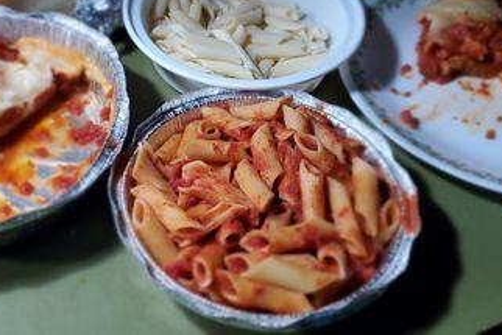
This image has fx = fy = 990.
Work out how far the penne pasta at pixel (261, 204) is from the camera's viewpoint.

0.607 m.

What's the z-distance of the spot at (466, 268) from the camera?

0.654 m.

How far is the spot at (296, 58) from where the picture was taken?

0.748 m.

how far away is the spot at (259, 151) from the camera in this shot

0.632 m.

